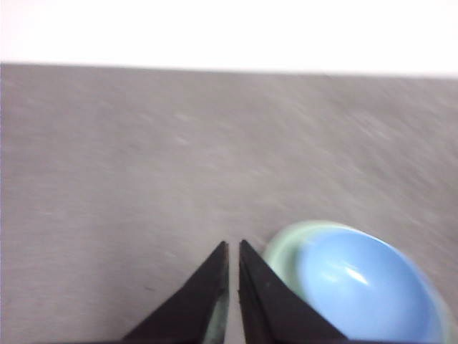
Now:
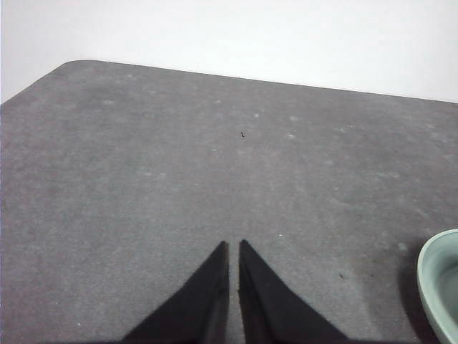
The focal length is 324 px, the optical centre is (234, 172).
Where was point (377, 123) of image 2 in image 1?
[259, 112]
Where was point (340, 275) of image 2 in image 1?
hidden
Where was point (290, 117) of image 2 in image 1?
[181, 117]
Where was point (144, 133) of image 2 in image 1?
[34, 162]
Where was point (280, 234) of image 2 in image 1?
[167, 253]
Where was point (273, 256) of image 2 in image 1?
[160, 276]
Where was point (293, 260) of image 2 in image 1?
[176, 276]
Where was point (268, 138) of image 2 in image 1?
[159, 147]
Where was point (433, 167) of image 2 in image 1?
[297, 156]
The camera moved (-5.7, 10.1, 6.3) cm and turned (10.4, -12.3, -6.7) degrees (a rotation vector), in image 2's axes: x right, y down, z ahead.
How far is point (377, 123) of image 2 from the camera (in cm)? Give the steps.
In image 1: (259, 112)
Lens distortion: small
Without the rotation = (259, 112) rotated by (-10.4, 12.3, 6.7) degrees = (334, 178)
Disparity in y = 178 - 123 = 55 px
Pixels from centre = 178 - 172 = 6 px
Depth = (focal length * move down - pixels from centre * move ahead) / disparity = (324 * 10.1 - 6 * 6.3) / 55 = (3272.4 - 37.8) / 55 = 3234.6 / 55 = 58.8 cm
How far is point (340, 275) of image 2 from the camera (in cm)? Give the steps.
In image 1: hidden, so can't triangulate
Depth ~ 27.6 cm
